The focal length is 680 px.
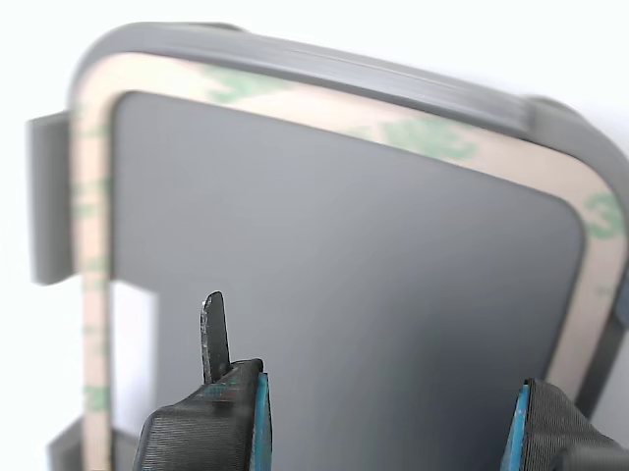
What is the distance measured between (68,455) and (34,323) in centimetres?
6.9

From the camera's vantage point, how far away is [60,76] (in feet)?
0.780

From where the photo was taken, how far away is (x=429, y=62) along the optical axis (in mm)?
206

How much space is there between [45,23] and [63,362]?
0.498ft

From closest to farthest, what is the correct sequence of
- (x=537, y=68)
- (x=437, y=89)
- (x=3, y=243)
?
1. (x=437, y=89)
2. (x=537, y=68)
3. (x=3, y=243)

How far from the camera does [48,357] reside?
28.6 centimetres

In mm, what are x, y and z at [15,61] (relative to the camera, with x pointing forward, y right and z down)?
(240, -128, -79)

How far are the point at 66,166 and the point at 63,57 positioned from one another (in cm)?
7.0

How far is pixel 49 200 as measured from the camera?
18.9 cm

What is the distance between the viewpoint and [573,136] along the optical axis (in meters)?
0.153

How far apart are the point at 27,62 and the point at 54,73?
16mm

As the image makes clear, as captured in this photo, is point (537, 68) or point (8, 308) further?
point (8, 308)

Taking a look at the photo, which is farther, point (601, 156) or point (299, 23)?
point (299, 23)

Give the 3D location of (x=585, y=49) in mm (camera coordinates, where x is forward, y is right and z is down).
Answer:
(191, 82, -64)

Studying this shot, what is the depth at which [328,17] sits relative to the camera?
0.681ft

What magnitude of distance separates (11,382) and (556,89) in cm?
27.7

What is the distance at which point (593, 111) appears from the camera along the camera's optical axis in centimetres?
19.8

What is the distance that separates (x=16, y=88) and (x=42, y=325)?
0.108 m

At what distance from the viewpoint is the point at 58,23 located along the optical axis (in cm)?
22.8

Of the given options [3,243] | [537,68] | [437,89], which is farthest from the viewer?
[3,243]

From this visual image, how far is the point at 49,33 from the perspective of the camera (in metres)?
0.231

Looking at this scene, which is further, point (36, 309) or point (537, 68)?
point (36, 309)

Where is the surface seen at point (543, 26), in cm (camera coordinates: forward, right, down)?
(19.2, 6.8, -7.1)
